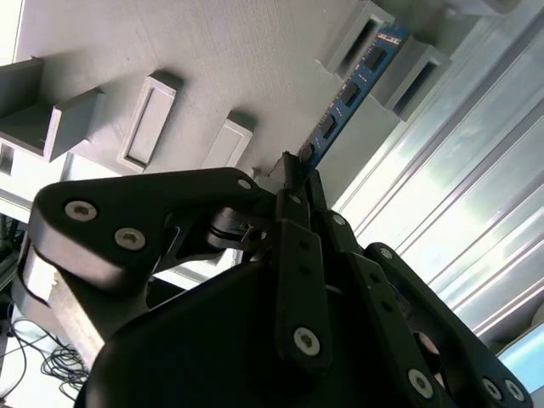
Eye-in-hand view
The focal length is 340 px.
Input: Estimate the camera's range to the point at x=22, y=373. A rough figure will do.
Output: Around 156 cm
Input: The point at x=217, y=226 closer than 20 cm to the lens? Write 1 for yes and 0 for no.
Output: 1
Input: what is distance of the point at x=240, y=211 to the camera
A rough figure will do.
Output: Around 11 cm
